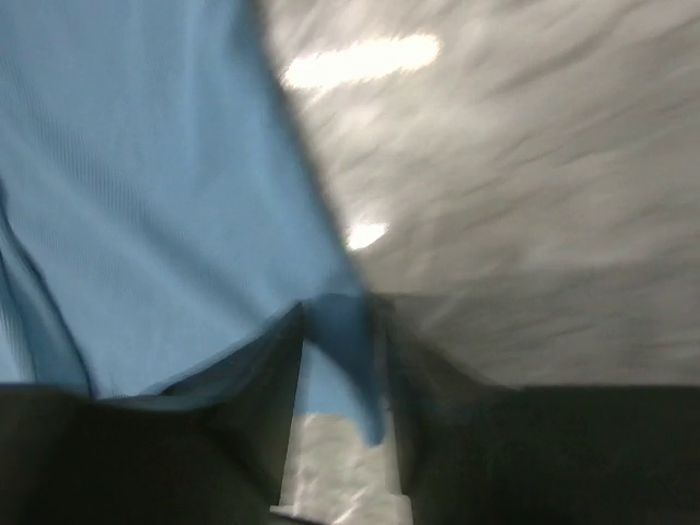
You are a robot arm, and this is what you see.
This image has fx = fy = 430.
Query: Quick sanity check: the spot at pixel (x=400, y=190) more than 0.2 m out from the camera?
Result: no
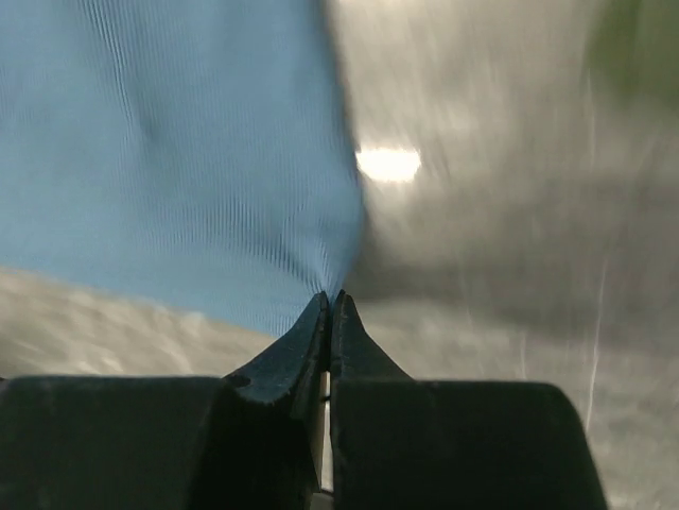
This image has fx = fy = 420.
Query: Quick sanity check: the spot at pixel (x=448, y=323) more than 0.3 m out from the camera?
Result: no
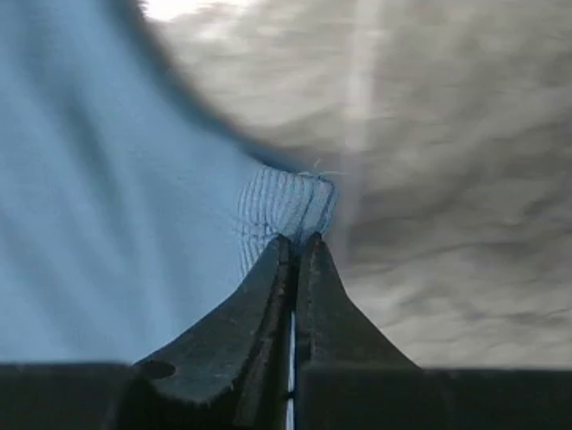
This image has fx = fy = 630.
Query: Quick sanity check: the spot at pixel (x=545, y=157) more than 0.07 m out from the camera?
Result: yes
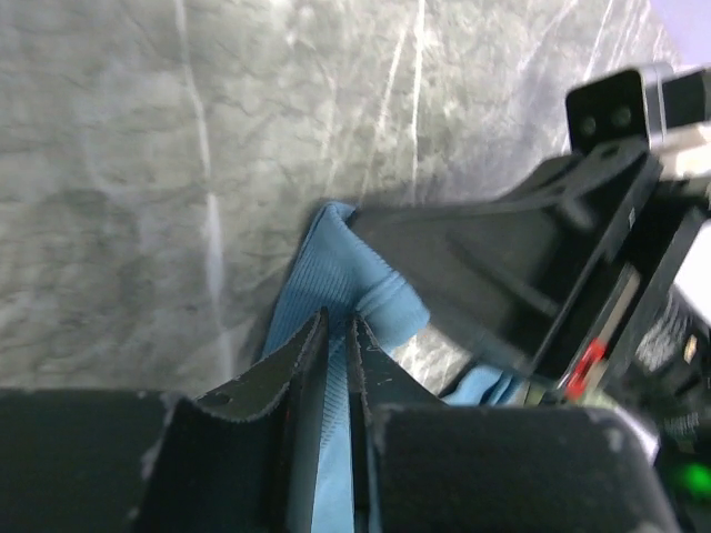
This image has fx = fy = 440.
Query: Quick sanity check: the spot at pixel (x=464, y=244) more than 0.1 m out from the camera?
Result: yes
